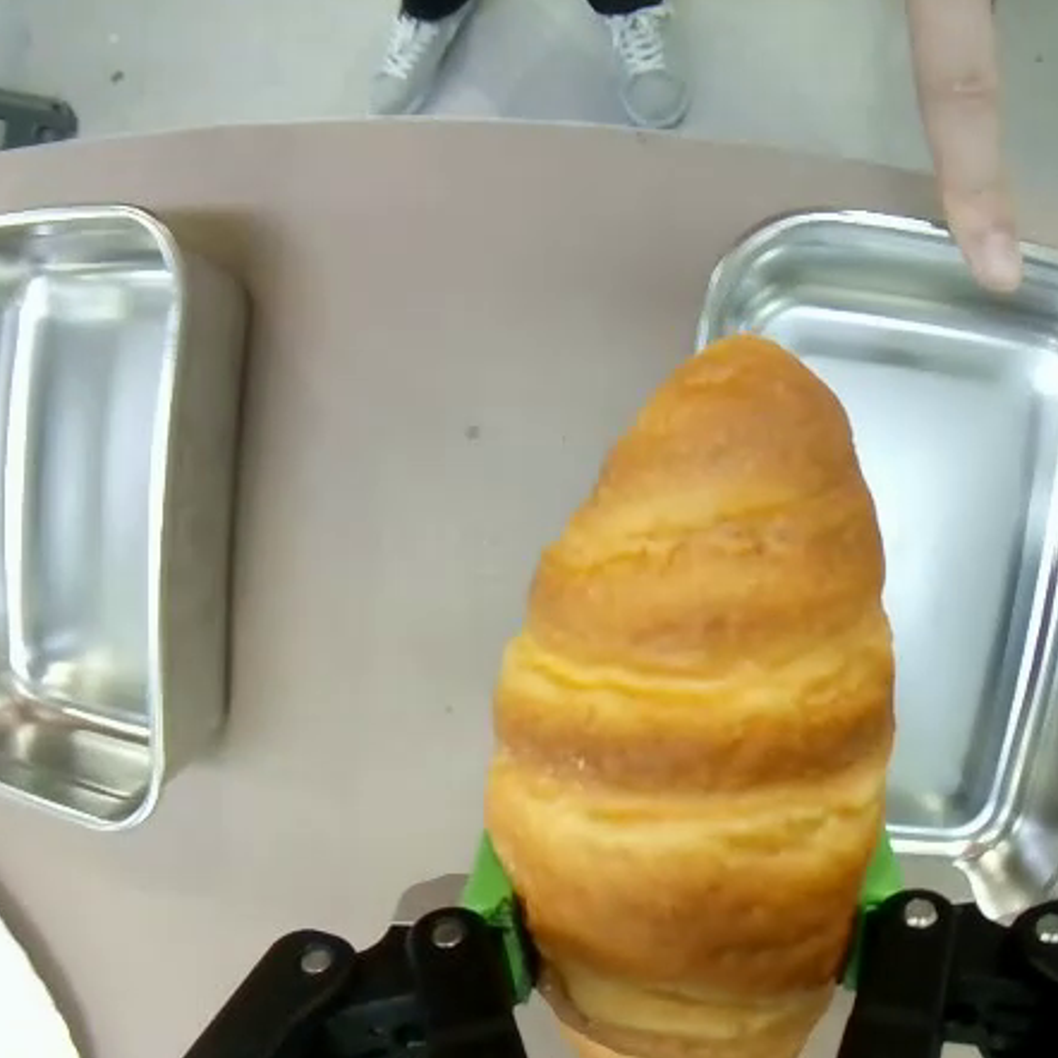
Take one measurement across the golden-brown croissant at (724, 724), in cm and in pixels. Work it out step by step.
Actual size ≈ 5.6 cm
Endpoints: (495, 691), (891, 748)
Apparent size = √((891 − 495)² + (748 − 691)²) = 400 px
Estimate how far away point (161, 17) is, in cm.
102.8
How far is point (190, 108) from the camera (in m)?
1.045
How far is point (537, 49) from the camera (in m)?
1.004
